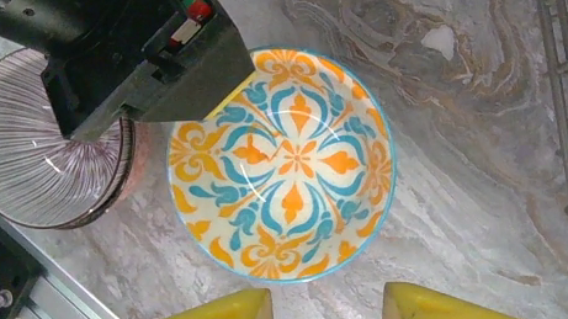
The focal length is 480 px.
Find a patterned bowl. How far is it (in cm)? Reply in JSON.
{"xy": [282, 163], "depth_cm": 29.0}
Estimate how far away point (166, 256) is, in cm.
34.8
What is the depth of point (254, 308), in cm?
7.9
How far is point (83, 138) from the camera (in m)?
0.165
